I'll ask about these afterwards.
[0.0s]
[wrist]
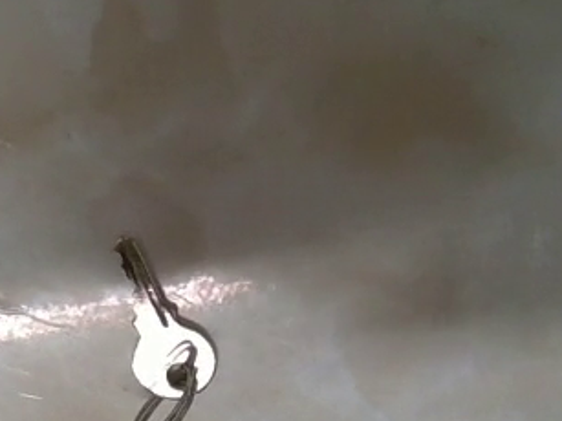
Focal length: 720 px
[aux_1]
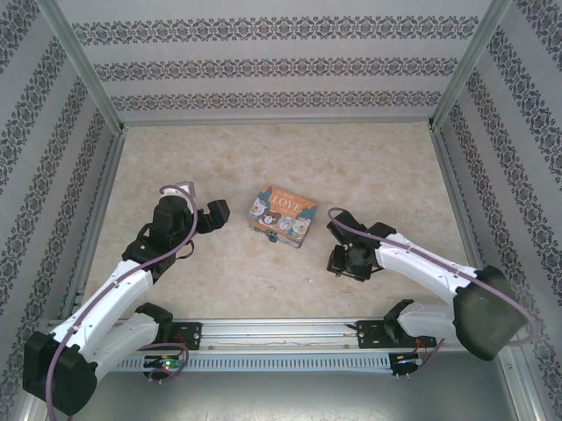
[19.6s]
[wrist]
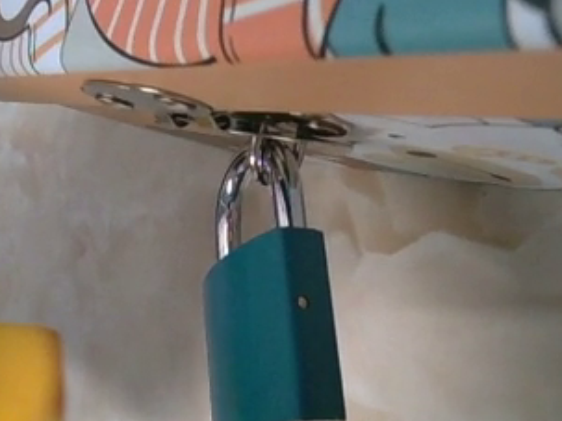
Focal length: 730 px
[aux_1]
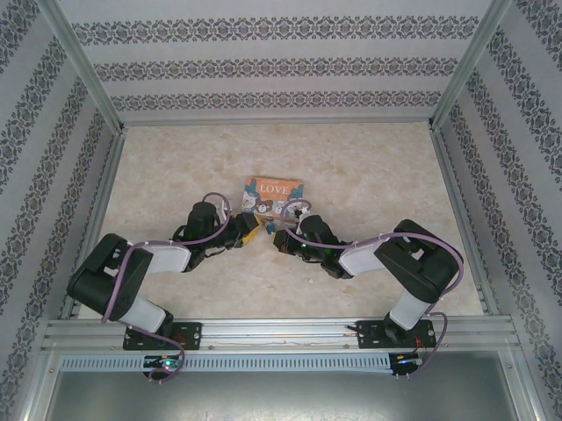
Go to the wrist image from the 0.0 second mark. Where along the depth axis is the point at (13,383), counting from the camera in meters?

0.123 meters.

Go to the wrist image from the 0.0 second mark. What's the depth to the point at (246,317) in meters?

0.117 meters.

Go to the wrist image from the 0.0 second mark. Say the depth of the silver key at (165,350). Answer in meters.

0.120 meters.

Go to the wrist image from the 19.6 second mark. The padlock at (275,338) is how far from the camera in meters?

0.088 meters.

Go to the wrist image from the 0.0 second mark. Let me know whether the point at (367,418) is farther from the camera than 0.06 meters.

Yes.

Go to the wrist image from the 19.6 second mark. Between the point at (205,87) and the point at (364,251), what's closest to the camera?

The point at (205,87).

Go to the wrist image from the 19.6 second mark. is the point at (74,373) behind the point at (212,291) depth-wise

Yes.

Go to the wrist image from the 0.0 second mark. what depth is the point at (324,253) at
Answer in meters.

0.113 meters.

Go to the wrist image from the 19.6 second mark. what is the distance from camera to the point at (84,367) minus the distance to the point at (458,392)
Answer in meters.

0.112 meters.

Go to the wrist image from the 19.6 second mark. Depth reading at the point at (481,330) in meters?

0.120 meters.

